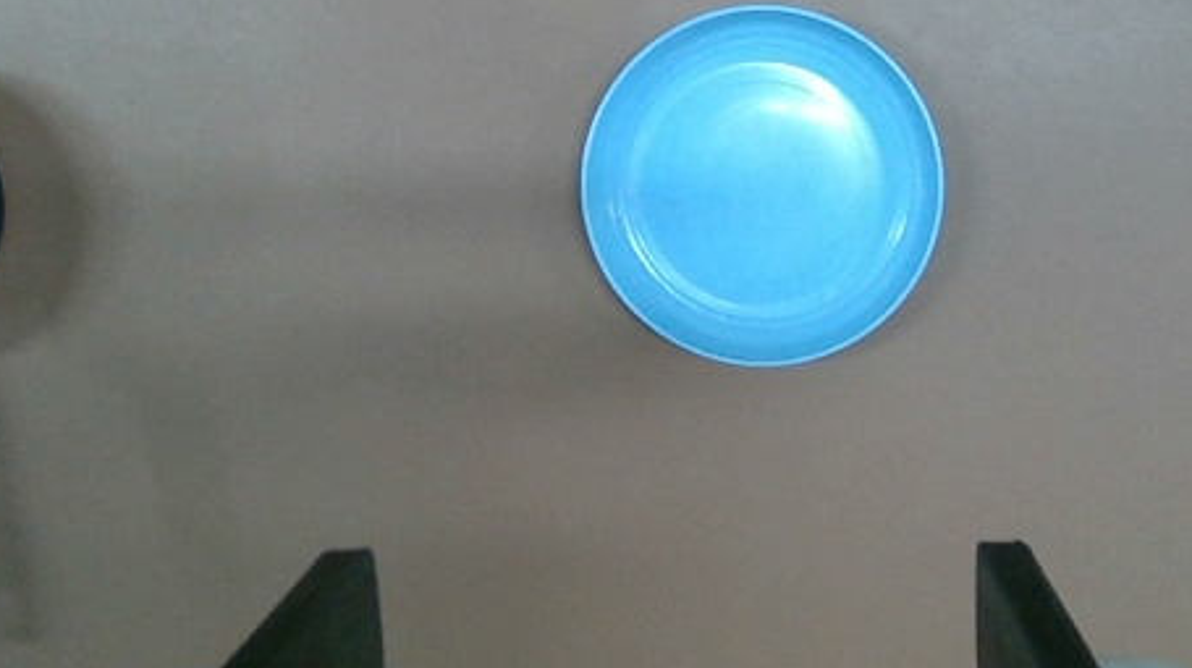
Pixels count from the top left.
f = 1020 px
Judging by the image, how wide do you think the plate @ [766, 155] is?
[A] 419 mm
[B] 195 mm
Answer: [B]
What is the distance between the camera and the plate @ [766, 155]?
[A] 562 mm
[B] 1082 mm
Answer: [A]
